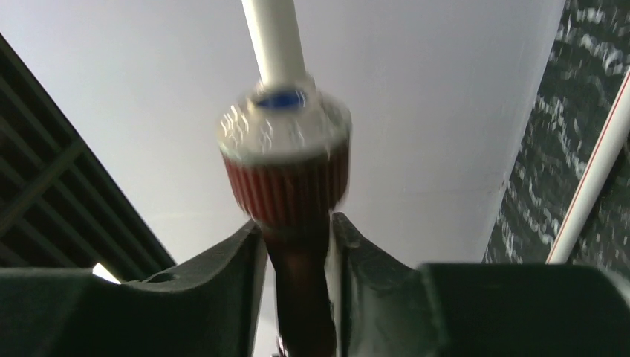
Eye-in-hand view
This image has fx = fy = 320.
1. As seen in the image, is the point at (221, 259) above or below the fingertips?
Below.
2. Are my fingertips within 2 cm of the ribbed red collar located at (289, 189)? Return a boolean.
False
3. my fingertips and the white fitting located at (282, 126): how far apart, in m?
0.052 m.
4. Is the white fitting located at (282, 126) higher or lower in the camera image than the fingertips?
Higher.
